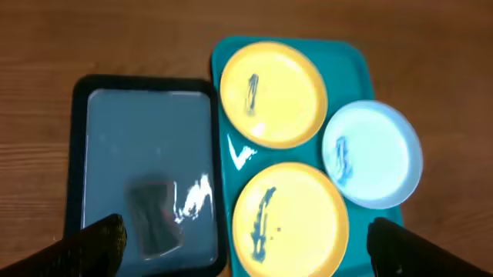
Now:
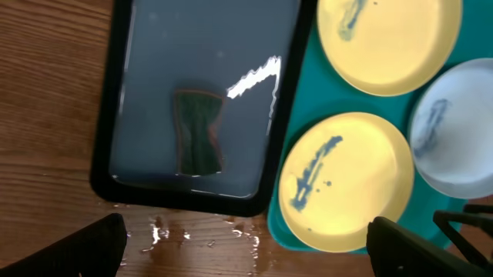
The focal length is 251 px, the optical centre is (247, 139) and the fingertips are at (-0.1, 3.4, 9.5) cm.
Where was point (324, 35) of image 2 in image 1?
[234, 117]
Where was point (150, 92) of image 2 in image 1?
[107, 195]
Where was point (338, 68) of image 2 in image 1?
[253, 137]
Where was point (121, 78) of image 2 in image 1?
[82, 189]
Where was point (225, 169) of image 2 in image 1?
[183, 242]
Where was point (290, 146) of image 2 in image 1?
[234, 206]
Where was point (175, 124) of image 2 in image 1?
[132, 215]
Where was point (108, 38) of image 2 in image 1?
[68, 163]
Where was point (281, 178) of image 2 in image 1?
[235, 237]
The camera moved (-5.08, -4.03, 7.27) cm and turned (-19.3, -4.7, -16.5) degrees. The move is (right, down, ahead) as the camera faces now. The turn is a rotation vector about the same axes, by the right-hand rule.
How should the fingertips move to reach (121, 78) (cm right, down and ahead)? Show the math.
Match in image 1: (82, 189)
Lens distortion: small, but there's too little parallax to triangulate reliably
Depth by eye: about 26.4 cm
Right of the camera: about -13.4 cm
Down from the camera: about -6.5 cm
Offset = (right, down, depth) - fingertips = (-13.4, -6.5, 26.4) - (-0.1, 3.4, 9.5) = (-13.3, -9.9, 16.9) cm
Between the fingers? no
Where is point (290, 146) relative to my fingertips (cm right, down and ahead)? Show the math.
Match in image 1: (234, 206)
Lens distortion: small
Corrected for the turn = (234, 206) rotated by (19.3, 4.7, 16.5) degrees = (249, 118)
Shift in x = 249 - 290 = -41 px
Pixels from centre = 249 - 247 = 2 px
Depth = (focal length * move right - pixels from centre * move ahead) / shift = (251 * (-5.08) - 2 * 7.27) / (-41) = (-1275.08 - 14.54) / (-41) = -1289.62 / (-41) = 31.5 cm
Right of the camera = (x - centre x) * depth / focal length = (290 - 247) * 31.5 / 251 = 5.4 cm
Down from the camera = (y - centre y) * depth / focal length = (146 - 139) * 31.5 / 251 = 0.9 cm
Offset = (right, down, depth) - fingertips = (5.4, 0.9, 31.5) - (-0.1, 3.4, 9.5) = (5.5, -2.5, 22.0) cm
Between the fingers? no
